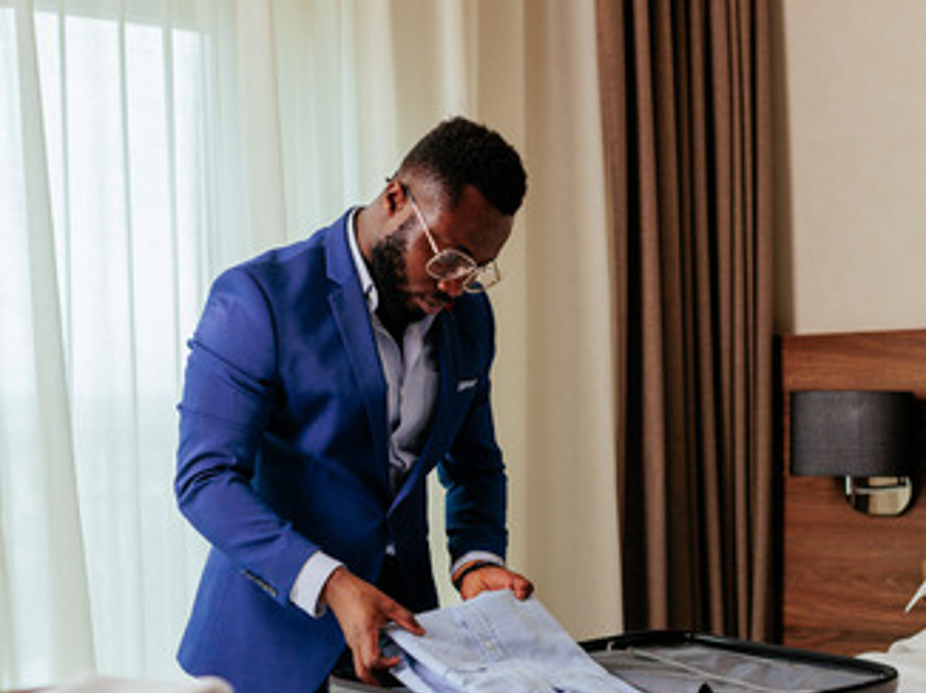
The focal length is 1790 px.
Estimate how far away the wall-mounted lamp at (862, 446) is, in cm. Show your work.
Edge pixels: (787, 444), (922, 444)
True span ~ 29.0 cm
Span in the image = 922 - 787 = 135 px
Depth = focal length * true span / span in the image = 1790 * 29.0 / 135 = 384.5 cm
